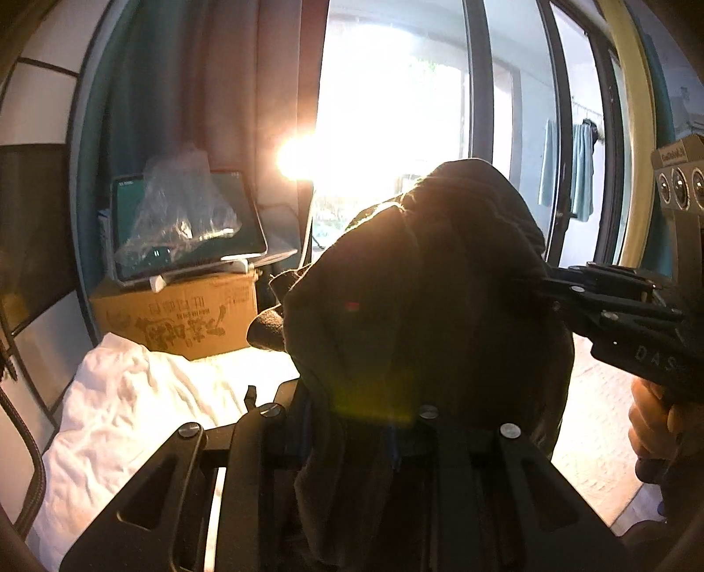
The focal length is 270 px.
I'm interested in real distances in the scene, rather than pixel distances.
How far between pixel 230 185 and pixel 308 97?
0.246 meters

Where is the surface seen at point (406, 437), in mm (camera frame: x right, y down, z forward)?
(17, 44, 72)

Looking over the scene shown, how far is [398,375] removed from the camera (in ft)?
0.314

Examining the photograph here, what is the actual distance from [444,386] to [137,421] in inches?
10.52

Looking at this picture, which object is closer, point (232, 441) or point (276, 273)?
point (232, 441)

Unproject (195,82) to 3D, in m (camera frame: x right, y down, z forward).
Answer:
(-0.271, -0.366, 0.309)

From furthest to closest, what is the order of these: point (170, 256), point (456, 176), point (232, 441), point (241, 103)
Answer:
point (241, 103) > point (170, 256) > point (456, 176) > point (232, 441)

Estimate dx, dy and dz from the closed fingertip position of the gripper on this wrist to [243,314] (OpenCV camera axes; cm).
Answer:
(-15.6, 0.0, 24.5)

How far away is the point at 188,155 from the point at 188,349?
0.906 feet

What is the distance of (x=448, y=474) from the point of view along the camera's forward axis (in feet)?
0.168

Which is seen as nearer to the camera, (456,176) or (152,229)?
(456,176)

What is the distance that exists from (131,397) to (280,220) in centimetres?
34.5

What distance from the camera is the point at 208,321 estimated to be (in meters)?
0.342

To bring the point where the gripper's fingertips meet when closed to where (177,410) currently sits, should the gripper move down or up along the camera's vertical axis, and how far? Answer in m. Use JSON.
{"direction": "down", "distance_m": 0.094}

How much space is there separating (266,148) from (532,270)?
415mm

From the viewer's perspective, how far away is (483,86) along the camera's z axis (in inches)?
19.60

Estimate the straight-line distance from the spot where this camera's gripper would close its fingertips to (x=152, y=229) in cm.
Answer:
26.5

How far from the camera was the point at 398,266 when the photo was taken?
0.101 meters

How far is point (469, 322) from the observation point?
0.109m

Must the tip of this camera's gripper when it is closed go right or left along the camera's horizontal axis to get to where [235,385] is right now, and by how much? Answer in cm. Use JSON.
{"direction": "left", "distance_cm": 12.6}

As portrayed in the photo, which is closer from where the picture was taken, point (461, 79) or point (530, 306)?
point (530, 306)

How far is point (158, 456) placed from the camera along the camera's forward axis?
5.0cm

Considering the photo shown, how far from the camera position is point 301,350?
0.097m

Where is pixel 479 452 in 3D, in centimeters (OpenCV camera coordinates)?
(3.7, 4.6, 6.0)

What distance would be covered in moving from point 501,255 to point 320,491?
12.7cm

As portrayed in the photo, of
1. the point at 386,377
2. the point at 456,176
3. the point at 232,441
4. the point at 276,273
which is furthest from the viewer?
the point at 276,273

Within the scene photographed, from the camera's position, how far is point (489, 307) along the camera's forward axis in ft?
0.376
